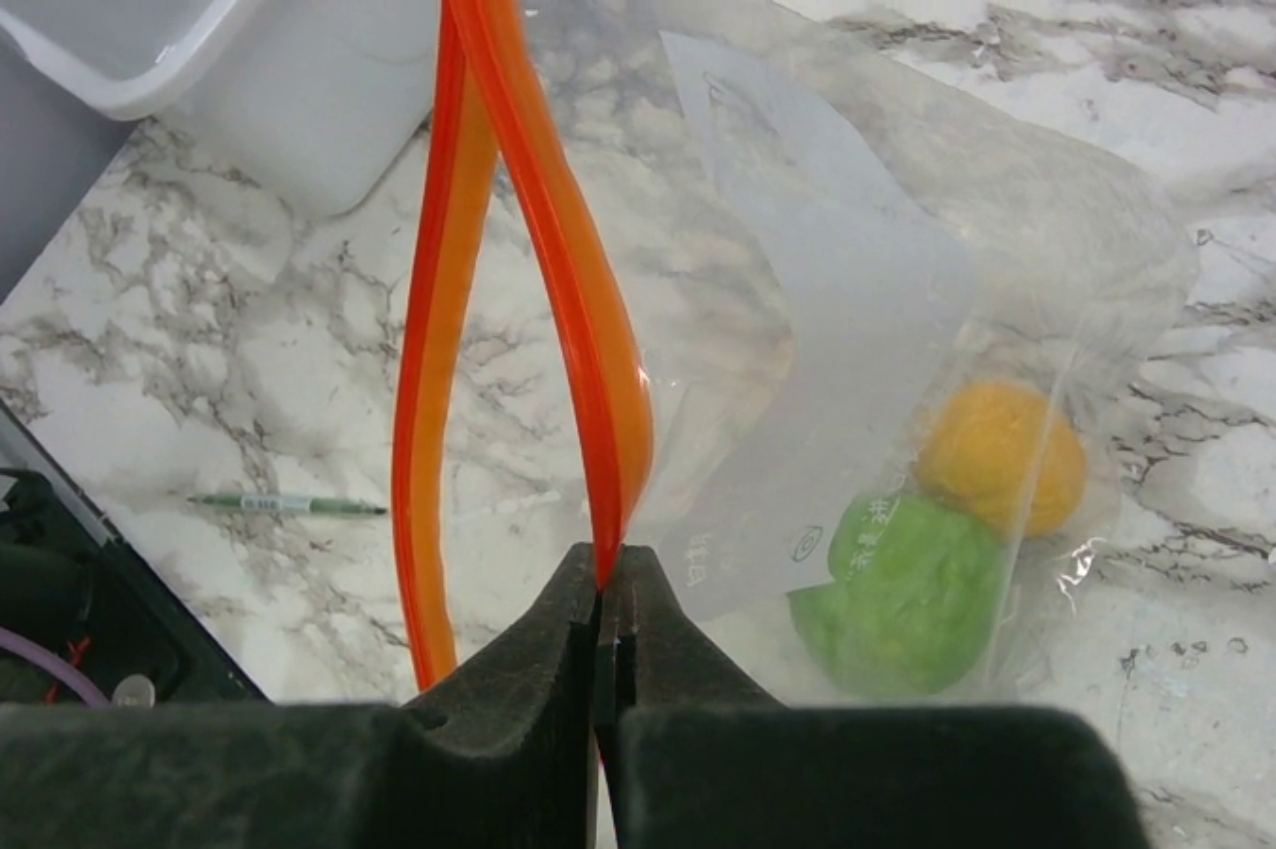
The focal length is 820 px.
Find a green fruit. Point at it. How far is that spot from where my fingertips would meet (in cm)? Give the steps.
Where the fingertips would meet: pixel (611, 559), depth ≈ 14.9 cm
Green fruit: pixel (895, 623), depth ≈ 29.6 cm
Forward = object depth - fingertip depth = 29.6 - 14.9 = 14.7 cm
Right of the fingertips ≈ 9.6 cm
Down from the fingertips ≈ 4.2 cm
Distance = √(forward² + right² + down²) = √(14.7² + 9.6² + 4.2²) = 18.1 cm
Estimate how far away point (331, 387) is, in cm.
46.2
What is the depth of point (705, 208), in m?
0.417
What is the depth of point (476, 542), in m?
0.405
